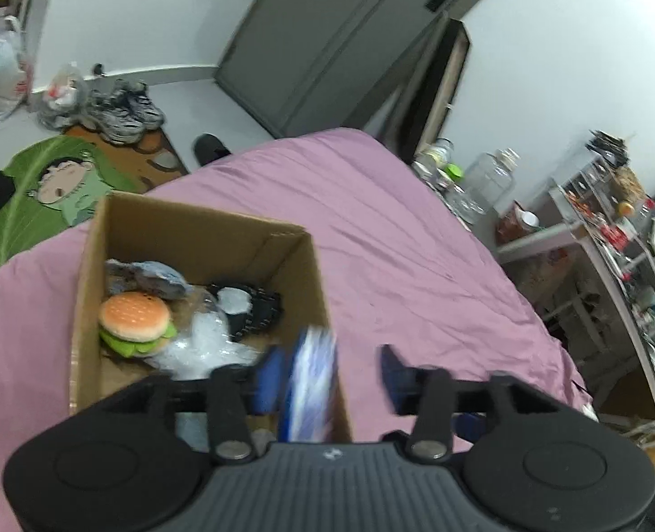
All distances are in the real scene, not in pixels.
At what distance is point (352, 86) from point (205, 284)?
1136 millimetres

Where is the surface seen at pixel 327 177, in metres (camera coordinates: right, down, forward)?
(0.000, -0.131, 0.483)

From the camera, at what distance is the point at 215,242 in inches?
9.28

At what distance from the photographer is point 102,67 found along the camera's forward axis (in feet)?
2.74

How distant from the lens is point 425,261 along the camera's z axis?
20.19 inches

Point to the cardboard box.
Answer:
(201, 238)

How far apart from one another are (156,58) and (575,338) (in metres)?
2.04

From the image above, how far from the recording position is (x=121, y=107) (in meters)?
0.82

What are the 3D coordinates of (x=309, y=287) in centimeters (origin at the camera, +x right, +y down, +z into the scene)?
(-1.3, 1.5, 24.4)

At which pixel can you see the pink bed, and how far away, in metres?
(403, 252), 0.488 metres

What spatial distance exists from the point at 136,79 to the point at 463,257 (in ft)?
4.30

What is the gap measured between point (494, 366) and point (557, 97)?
94.4cm

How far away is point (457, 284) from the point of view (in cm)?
53.5

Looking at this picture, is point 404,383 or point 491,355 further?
point 491,355

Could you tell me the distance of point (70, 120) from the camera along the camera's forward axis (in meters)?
0.74

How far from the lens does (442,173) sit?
0.84 m

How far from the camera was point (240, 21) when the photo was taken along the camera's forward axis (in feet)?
3.88

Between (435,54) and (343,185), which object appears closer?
(343,185)

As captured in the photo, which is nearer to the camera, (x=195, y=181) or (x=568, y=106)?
(x=195, y=181)

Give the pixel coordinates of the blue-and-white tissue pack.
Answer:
(311, 386)
